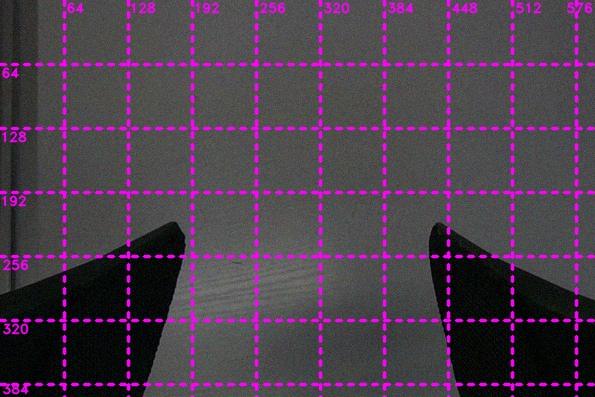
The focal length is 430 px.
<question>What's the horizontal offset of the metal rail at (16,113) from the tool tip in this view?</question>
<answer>30.4 cm to the left.</answer>
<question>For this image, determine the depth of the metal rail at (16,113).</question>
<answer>42.8 cm.</answer>
